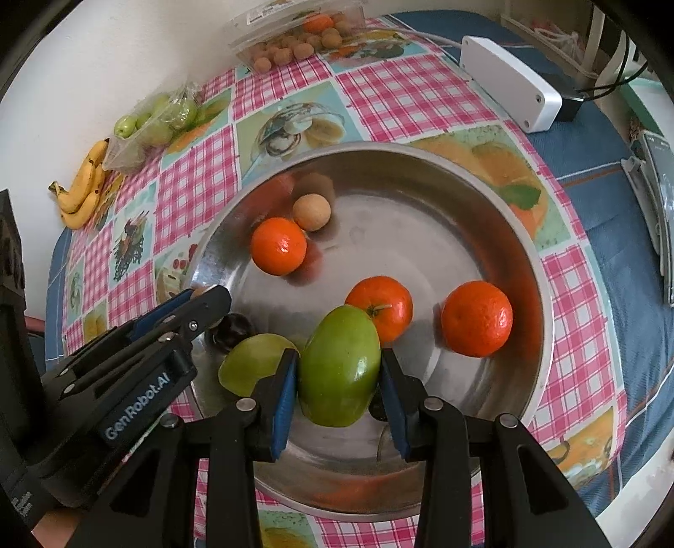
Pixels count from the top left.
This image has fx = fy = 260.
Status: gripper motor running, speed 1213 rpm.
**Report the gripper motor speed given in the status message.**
The gripper motor speed is 1213 rpm.

**In the actual world, the bowl at 279,245 is how far from the tan round fruit at 312,212? Answer in centimetres. A rough figure will do. Answer in a sentence.**
The 3D distance between the bowl at 279,245 and the tan round fruit at 312,212 comes to 3 centimetres.

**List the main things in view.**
A black gripper, a metal bowl with green, orange, tan and dark fruits, bananas, bagged green fruit, a clear container of round brown items, a white device and a patterned tablecloth.

**Which is nearest the camera out of the tan round fruit at 312,212 and the pale green fruit at 253,365? Answer in a sentence.**
The tan round fruit at 312,212 and the pale green fruit at 253,365 differ in depth, and the closer of them is the pale green fruit.

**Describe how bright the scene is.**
Fairly bright and clearly lit

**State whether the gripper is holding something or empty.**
Holding something

